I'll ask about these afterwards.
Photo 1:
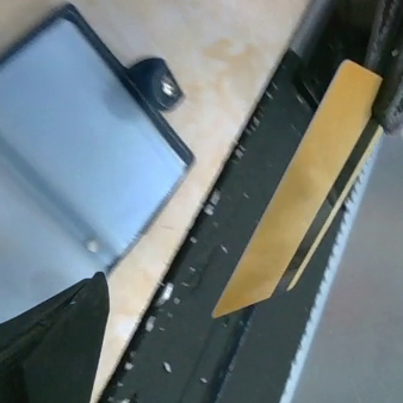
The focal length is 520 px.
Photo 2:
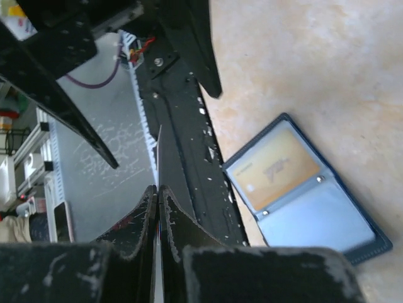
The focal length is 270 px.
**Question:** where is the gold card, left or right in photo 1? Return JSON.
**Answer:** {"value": "right"}

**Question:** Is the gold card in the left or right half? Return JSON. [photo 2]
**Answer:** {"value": "right"}

